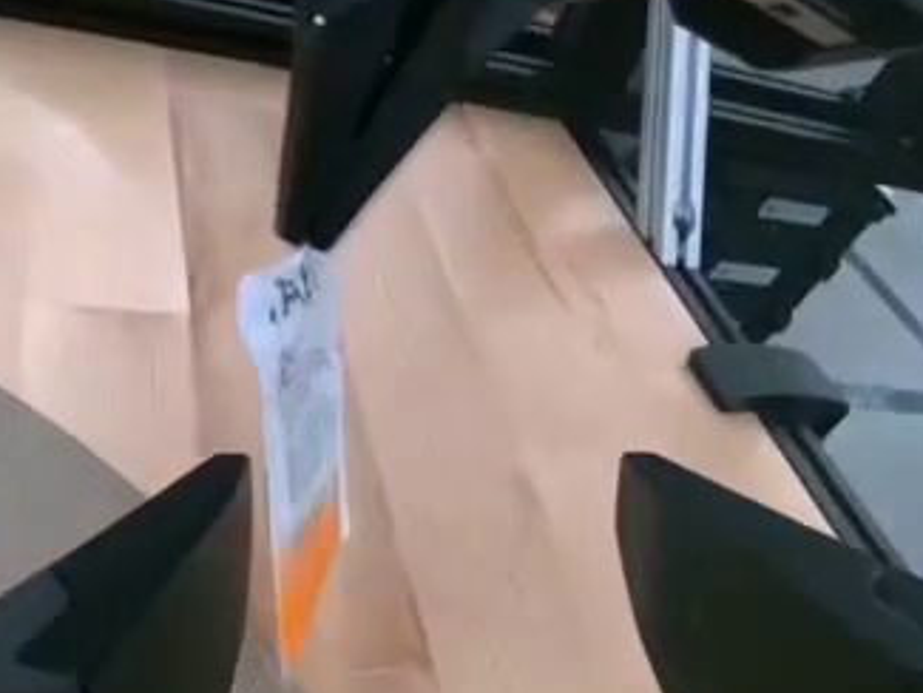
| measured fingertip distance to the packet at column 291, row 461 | 6 cm |
